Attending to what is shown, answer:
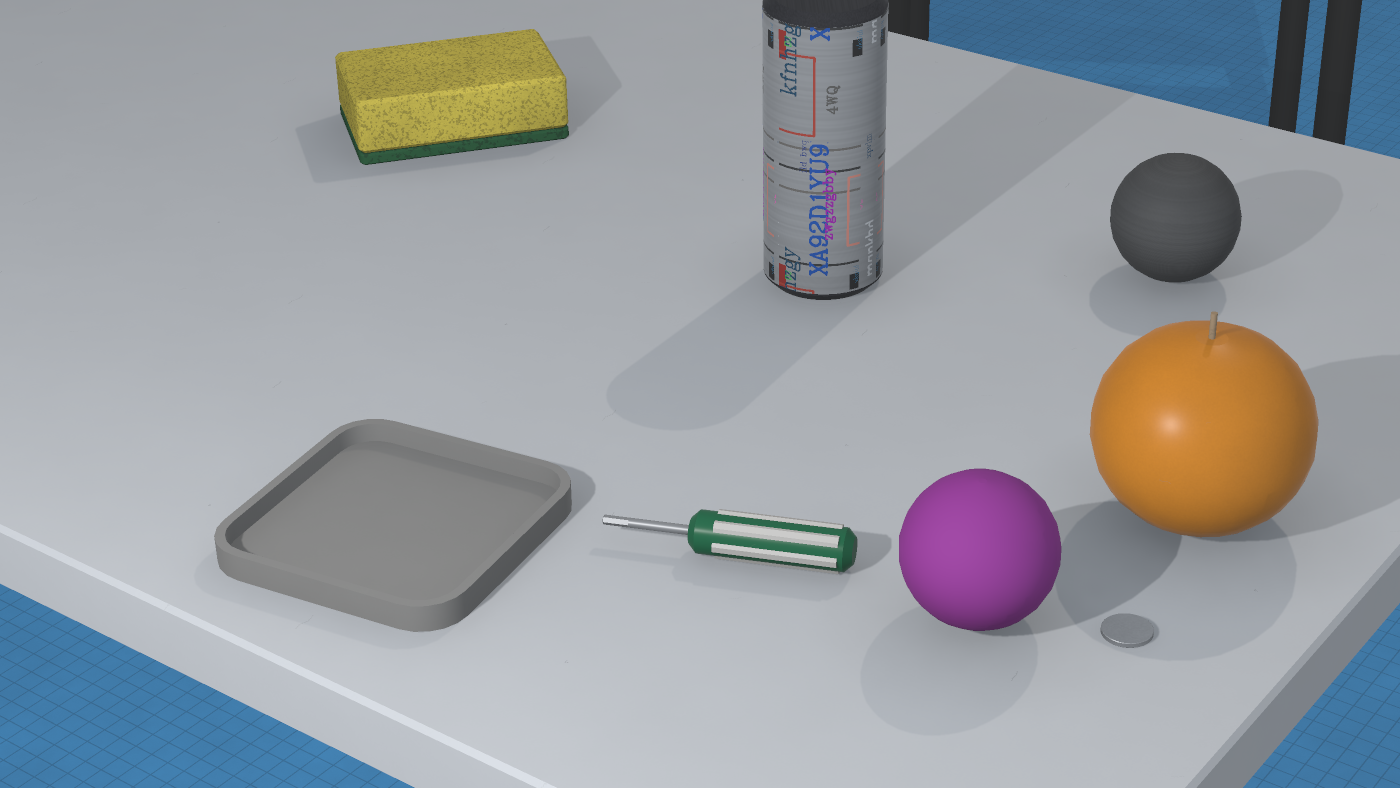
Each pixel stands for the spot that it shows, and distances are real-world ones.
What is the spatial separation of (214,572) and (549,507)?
0.126 m

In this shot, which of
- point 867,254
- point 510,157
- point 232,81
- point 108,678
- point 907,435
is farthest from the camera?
point 108,678

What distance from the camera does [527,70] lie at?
1246 mm

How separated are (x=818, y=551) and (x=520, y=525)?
11.6 cm

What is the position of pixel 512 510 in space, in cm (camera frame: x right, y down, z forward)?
(-7.1, 4.4, 95.5)

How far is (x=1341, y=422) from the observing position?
1006 mm

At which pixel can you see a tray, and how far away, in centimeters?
(395, 524), 94.8 centimeters

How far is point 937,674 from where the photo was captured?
865mm

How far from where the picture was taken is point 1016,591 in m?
0.857

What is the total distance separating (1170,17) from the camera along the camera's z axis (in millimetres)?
3009

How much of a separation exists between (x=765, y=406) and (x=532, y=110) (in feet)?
0.931

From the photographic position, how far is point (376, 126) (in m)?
1.224

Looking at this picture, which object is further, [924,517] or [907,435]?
[907,435]

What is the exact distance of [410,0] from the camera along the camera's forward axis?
1423mm

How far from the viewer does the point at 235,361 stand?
1065 millimetres

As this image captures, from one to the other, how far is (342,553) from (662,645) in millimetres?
132

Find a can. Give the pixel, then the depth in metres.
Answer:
(824,144), 1.061 metres

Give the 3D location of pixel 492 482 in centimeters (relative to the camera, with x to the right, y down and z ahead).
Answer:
(-8.0, 3.4, 97.2)

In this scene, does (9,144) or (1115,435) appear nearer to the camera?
(1115,435)
